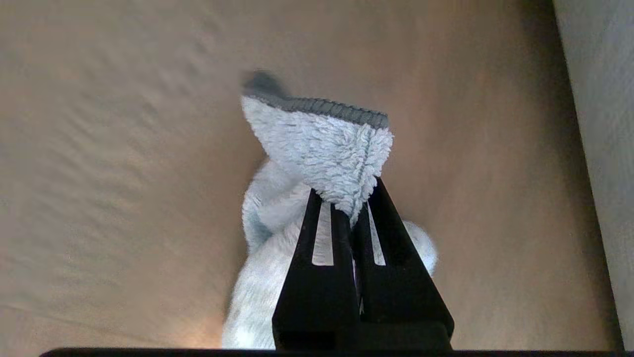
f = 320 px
[INFO] estimated 3D distance, the spot at pixel (169, 323) to the floor seen at (124, 149): 12.4 cm.
[INFO] which farther the spot at pixel (201, 167) vs the spot at pixel (596, 264): The spot at pixel (596, 264).
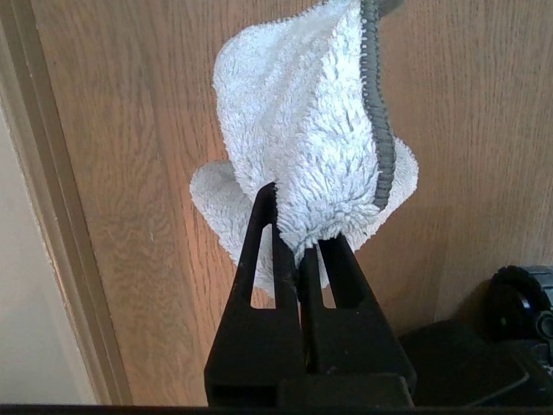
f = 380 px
[INFO] estimated 3D distance, the skirting board seen at (55, 202) to the wood-grain floor seen at (492, 143): 54.1 cm.
[INFO] which farther the spot at pixel (437, 166) vs the spot at pixel (129, 359): The spot at pixel (129, 359).
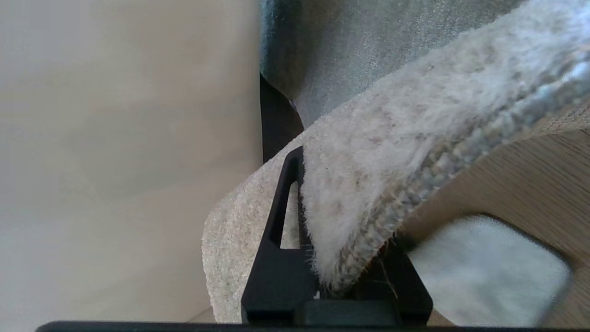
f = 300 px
[INFO] estimated 3D distance, the spot at pixel (129, 216) to the spot at pixel (23, 115): 13.2 cm.
[INFO] which farther the spot at pixel (41, 171) vs the spot at pixel (185, 182): The spot at pixel (185, 182).
